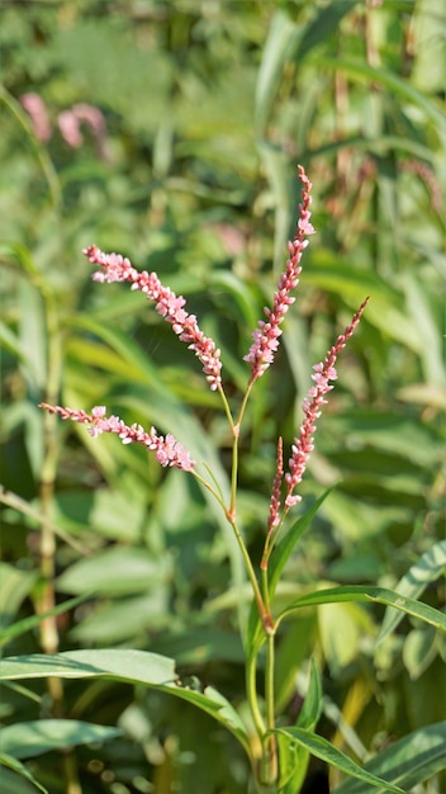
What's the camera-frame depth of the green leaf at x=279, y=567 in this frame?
Looks like 44.1 centimeters.

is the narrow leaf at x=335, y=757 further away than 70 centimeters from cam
No

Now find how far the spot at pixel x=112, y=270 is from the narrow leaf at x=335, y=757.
They're about 13.1 centimeters apart.

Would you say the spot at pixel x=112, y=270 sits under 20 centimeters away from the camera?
No

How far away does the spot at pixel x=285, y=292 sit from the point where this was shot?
The spot at pixel x=285, y=292 sits about 40.6 centimeters away.

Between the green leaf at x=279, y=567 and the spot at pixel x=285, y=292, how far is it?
About 7.7 centimeters, straight-line.

